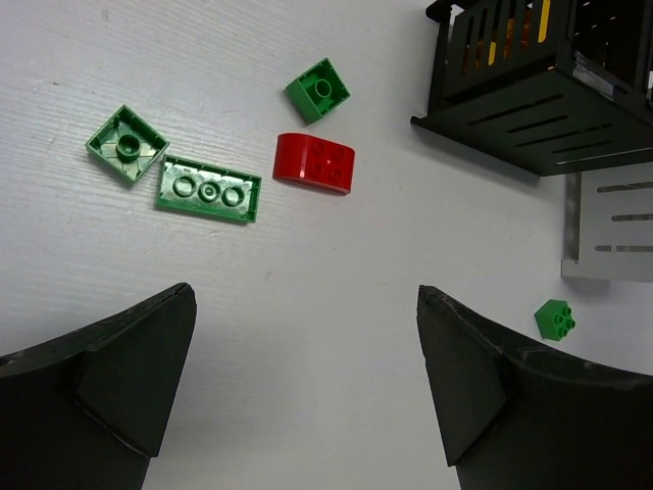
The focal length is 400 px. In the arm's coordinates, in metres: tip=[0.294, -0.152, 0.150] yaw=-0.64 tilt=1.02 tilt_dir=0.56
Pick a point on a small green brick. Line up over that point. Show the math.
Small green brick: pixel (318, 91)
Where the gripper would land: (209, 279)
Error right in the picture ≈ 0.073 m
Error up in the picture ≈ 0.137 m
Picture right, in the arm's axes = (cos(yaw), sin(yaw)) = (cos(-0.64), sin(-0.64)) = (0.802, -0.597)
Picture up, in the arm's axes = (-sin(yaw), cos(yaw)) = (0.597, 0.802)
Move = error right * picture right + error up * picture up = 0.073 * (0.802, -0.597) + 0.137 * (0.597, 0.802) = (0.140, 0.066) m
New position = tip + move = (0.294, -0.152) + (0.140, 0.066) = (0.434, -0.086) m
Length of the move = sqrt(0.140^2 + 0.066^2) = 0.155 m
Lined up already (within 0.02 m)? 0.155 >= 0.02, so no
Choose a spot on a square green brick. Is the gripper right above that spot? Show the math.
Square green brick: pixel (126, 143)
Where the gripper would land: (209, 279)
Error right in the picture ≈ -0.054 m
Error up in the picture ≈ 0.081 m
Picture right, in the arm's axes = (cos(yaw), sin(yaw)) = (cos(-0.64), sin(-0.64)) = (0.802, -0.597)
Picture up, in the arm's axes = (-sin(yaw), cos(yaw)) = (0.597, 0.802)
Move = error right * picture right + error up * picture up = -0.054 * (0.802, -0.597) + 0.081 * (0.597, 0.802) = (0.005, 0.097) m
New position = tip + move = (0.294, -0.152) + (0.005, 0.097) = (0.299, -0.055) m
Length of the move = sqrt(0.005^2 + 0.097^2) = 0.097 m
Lined up (within 0.02 m)? 0.097 >= 0.02, so no
